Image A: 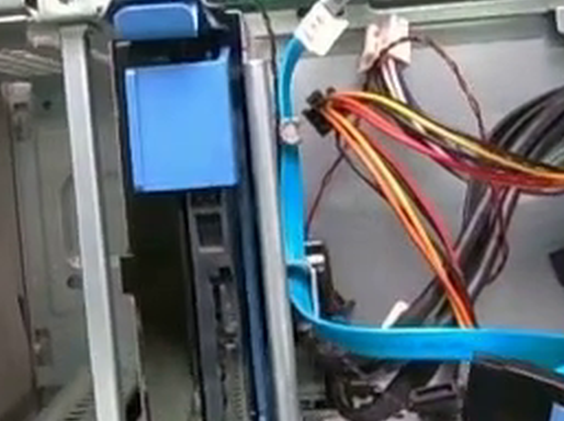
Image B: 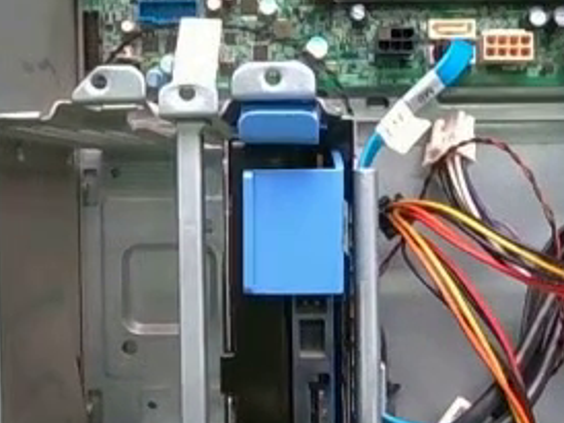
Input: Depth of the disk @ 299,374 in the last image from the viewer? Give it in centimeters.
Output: 17.6 centimeters
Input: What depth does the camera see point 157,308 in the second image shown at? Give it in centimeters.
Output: 32.8 centimeters
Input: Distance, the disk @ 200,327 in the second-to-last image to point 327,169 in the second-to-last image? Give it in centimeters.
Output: 15.3 centimeters
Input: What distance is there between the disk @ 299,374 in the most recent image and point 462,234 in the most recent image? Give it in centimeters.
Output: 10.1 centimeters
